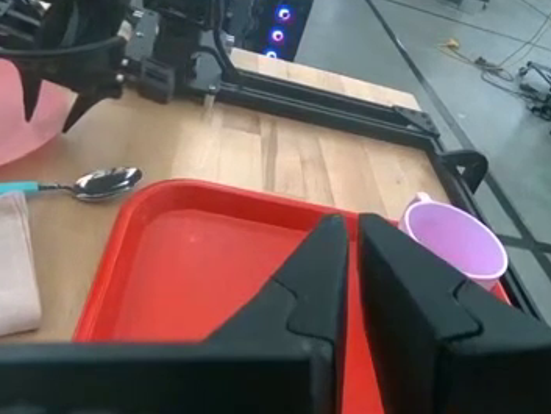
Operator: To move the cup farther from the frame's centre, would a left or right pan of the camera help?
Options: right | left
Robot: left
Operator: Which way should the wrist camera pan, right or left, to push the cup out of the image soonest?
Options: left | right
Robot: left
